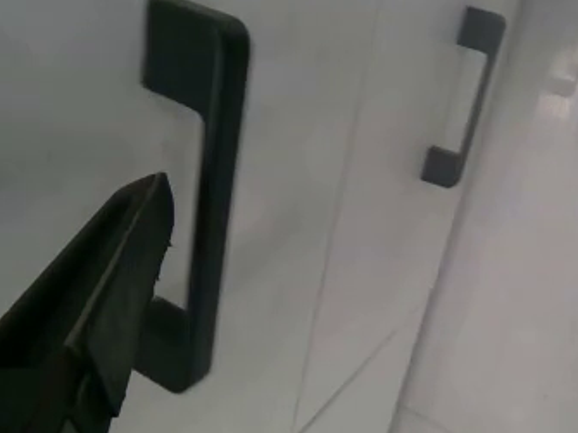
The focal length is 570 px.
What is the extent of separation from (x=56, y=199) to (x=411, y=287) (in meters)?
0.33

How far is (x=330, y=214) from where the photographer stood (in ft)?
0.87

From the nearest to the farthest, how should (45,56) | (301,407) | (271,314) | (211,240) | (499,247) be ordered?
(45,56)
(211,240)
(271,314)
(301,407)
(499,247)

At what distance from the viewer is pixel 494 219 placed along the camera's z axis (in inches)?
22.13

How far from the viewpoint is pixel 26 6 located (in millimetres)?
118

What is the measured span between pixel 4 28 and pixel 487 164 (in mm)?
504

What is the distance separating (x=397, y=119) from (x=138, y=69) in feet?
0.55

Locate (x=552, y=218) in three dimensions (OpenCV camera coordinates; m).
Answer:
(0.254, 0.001, 0.526)

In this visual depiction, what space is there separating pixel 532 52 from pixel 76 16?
1.545 ft

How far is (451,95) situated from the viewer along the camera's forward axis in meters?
0.34

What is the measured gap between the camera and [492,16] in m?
0.32

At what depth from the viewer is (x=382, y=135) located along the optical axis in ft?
0.92

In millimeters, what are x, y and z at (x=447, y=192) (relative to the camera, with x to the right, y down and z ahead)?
(118, -18, 415)

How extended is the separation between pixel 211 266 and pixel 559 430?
56.1 cm

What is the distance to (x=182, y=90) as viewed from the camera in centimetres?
14.6

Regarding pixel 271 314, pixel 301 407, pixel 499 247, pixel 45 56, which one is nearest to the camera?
pixel 45 56

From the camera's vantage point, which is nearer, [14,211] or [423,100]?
[14,211]

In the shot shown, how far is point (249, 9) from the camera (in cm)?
17.0

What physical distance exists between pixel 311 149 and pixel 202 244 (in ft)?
0.26

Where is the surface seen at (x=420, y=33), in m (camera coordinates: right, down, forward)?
(0.064, -0.089, 0.273)

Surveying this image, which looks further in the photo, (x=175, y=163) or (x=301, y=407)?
(x=301, y=407)

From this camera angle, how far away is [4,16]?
11.6 centimetres

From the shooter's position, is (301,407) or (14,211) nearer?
(14,211)
